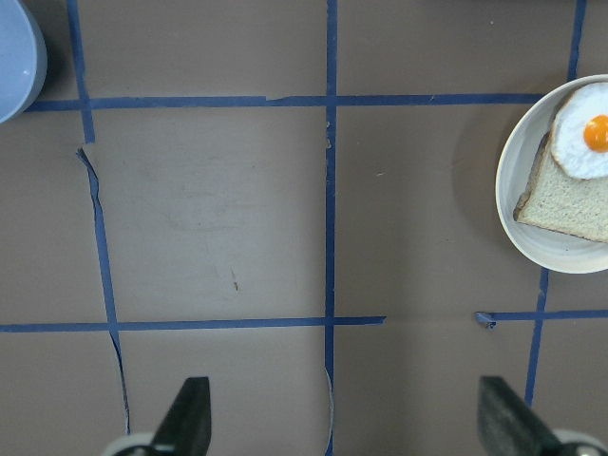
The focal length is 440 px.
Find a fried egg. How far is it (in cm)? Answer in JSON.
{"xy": [579, 132], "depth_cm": 42.2}
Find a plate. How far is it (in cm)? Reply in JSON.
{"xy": [560, 252], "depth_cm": 47.1}
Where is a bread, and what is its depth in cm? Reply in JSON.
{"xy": [560, 203], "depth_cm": 44.8}
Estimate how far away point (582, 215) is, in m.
0.45
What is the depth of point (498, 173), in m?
0.43
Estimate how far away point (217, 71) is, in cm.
42.6
